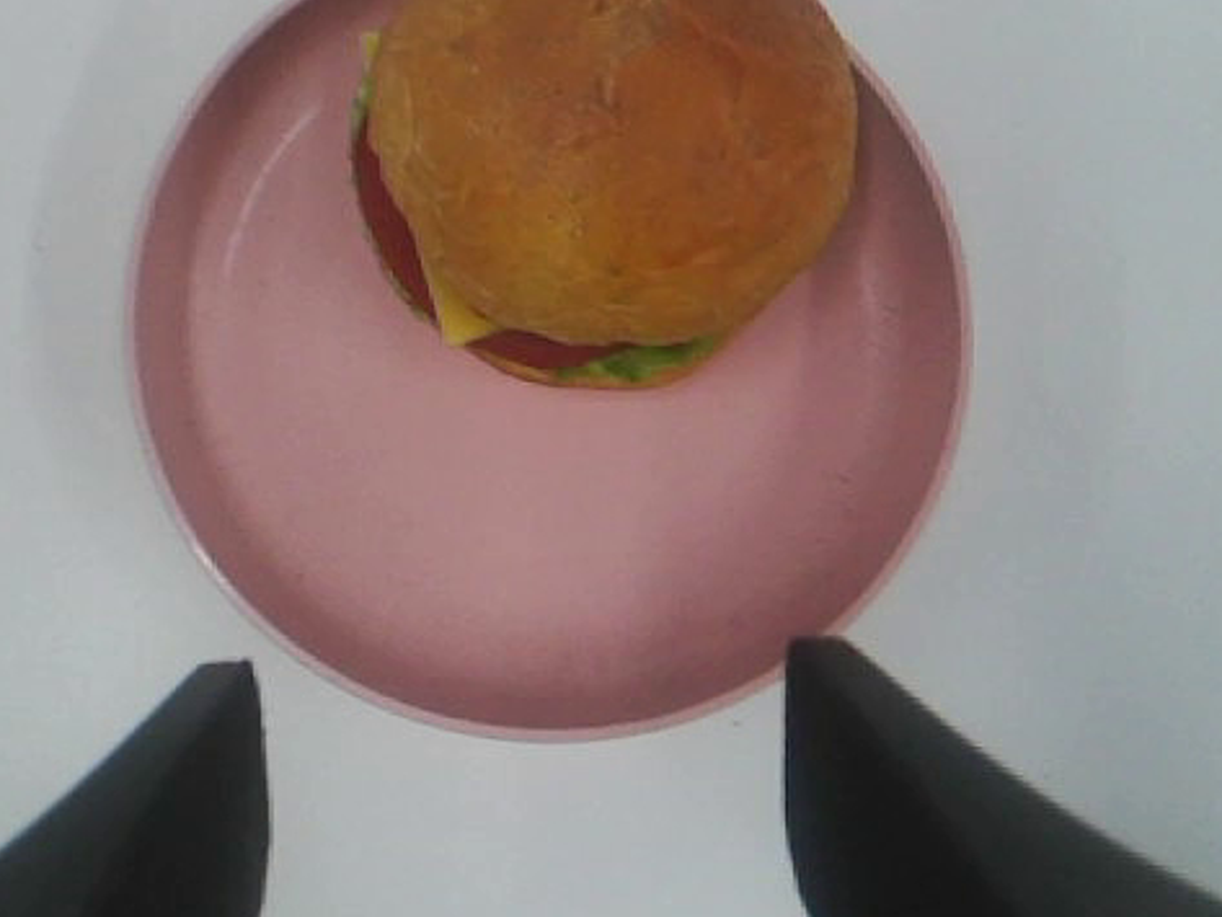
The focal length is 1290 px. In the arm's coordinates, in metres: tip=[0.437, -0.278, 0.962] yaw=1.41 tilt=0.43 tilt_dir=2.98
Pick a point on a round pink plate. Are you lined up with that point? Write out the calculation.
Round pink plate: pixel (533, 579)
Where the gripper would land: (486, 575)
Offset right in the picture ≈ 0.011 m
Offset up in the picture ≈ -0.001 m
Picture right, in the arm's axes = (cos(yaw), sin(yaw)) = (cos(1.41), sin(1.41)) = (0.160, 0.987)
Picture up, in the arm's axes = (-sin(yaw), cos(yaw)) = (-0.987, 0.160)
Move = offset right × picture right + offset up × picture up = 0.011 × (0.160, 0.987) + (-0.001) × (-0.987, 0.160) = (0.003, 0.011) m
New position = tip + move = (0.437, -0.278) + (0.003, 0.011) = (0.440, -0.267) m
Length of the move = √(0.003² + 0.011²) = 0.011 m
Lined up (within 0.02 m)? 0.011 < 0.02, so yes
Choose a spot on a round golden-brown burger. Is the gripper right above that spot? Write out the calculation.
Round golden-brown burger: pixel (608, 120)
Where the gripper would land: (486, 575)
Offset right in the picture ≈ 0.022 m
Offset up in the picture ≈ 0.095 m
Picture right, in the arm's axes = (cos(yaw), sin(yaw)) = (cos(1.41), sin(1.41)) = (0.160, 0.987)
Picture up, in the arm's axes = (-sin(yaw), cos(yaw)) = (-0.987, 0.160)
Move = offset right × picture right + offset up × picture up = 0.022 × (0.160, 0.987) + 0.095 × (-0.987, 0.160) = (-0.090, 0.037) m
New position = tip + move = (0.437, -0.278) + (-0.090, 0.037) = (0.347, -0.241) m
Length of the move = √((-0.090)² + 0.037²) = 0.097 m
Lined up (within 0.02 m)? 0.097 ≥ 0.02, so no
